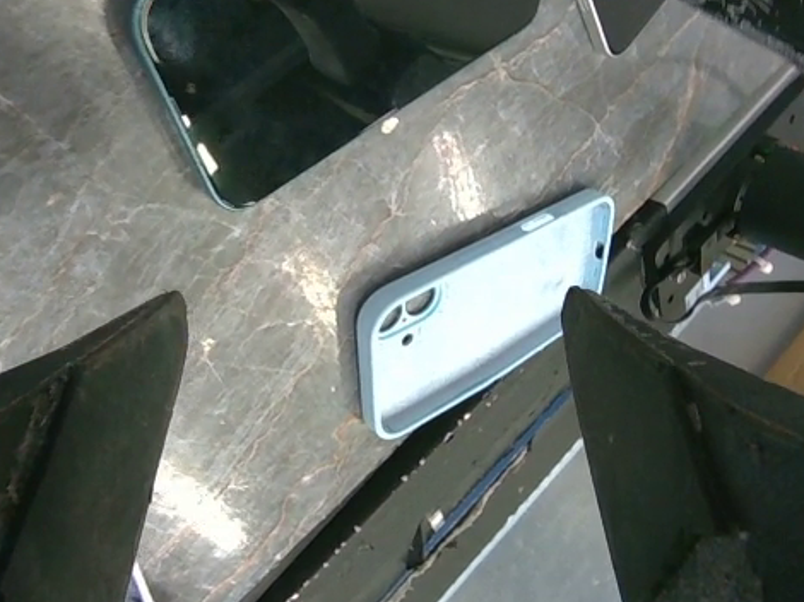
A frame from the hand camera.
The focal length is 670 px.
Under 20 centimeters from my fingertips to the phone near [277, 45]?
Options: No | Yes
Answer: Yes
